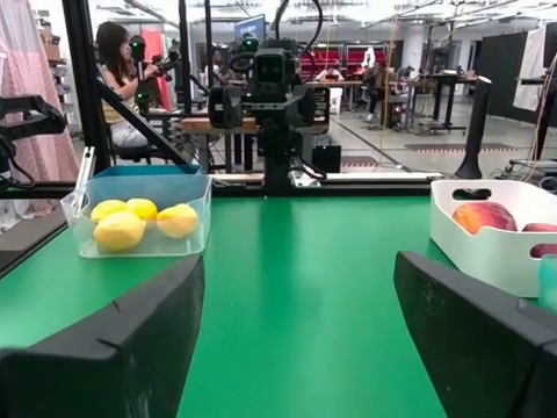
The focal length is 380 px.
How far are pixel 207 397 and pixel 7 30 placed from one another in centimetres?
392.8

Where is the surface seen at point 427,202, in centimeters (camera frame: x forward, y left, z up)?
(77.3, -29.8, 1.3)

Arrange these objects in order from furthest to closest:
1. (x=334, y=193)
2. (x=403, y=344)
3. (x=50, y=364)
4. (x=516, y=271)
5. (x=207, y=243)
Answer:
(x=334, y=193) → (x=207, y=243) → (x=516, y=271) → (x=403, y=344) → (x=50, y=364)

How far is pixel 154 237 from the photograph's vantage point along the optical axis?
1.793 feet

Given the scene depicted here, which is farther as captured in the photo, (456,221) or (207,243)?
(207,243)

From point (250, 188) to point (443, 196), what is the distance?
15.11 inches

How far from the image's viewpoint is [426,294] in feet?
0.297

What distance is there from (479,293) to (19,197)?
0.972m

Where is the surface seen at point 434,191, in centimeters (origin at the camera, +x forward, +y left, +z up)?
(58.6, -23.7, 2.8)

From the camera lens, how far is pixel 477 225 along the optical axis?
481 millimetres

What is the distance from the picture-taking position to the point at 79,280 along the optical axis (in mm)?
479

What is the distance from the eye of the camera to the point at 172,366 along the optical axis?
0.282ft

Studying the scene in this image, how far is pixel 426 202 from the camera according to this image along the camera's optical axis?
30.44 inches

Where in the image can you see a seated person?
(114,58)

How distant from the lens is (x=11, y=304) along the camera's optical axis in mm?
424

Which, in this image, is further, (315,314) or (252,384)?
(315,314)

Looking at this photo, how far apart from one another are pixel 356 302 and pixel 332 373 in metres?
0.117

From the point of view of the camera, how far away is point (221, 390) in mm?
307
